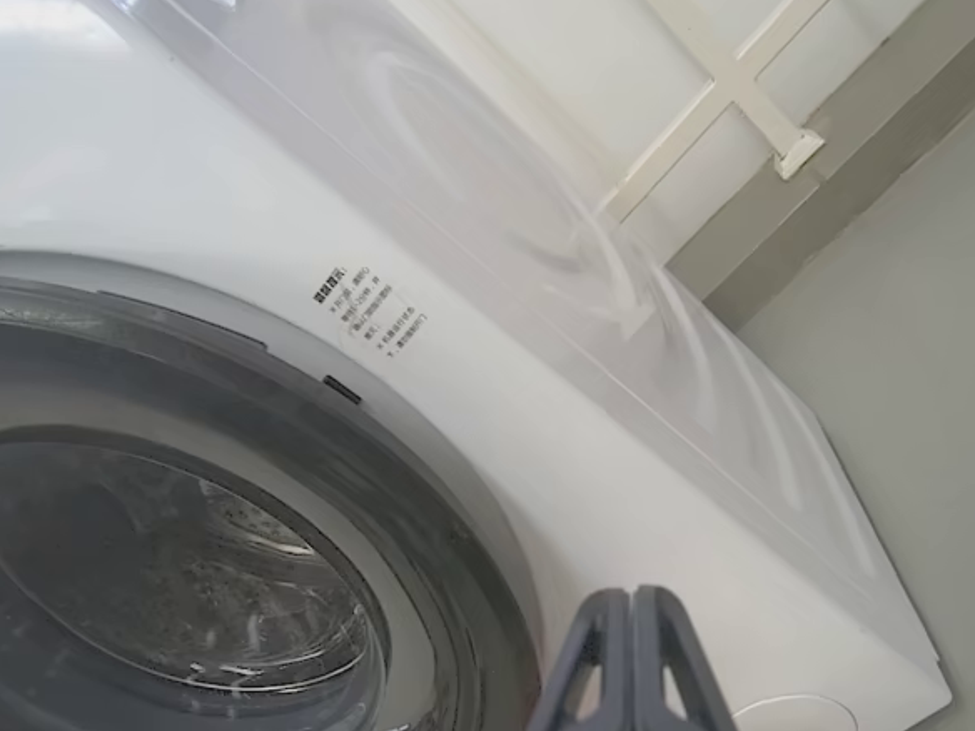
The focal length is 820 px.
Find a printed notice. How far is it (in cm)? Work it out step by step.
Pixel: (358, 294)
Endpoints: (329, 272), (409, 342)
Apparent size = sqrt((409 - 329)^2 + (342 - 272)^2) = 106 px
Physical size: about 4.6 cm
Depth = focal length * physical size / apparent size = 820 * 4.6 / 106 = 35.6 cm
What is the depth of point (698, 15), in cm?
98.7
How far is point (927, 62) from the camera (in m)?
1.038
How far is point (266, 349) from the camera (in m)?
0.349
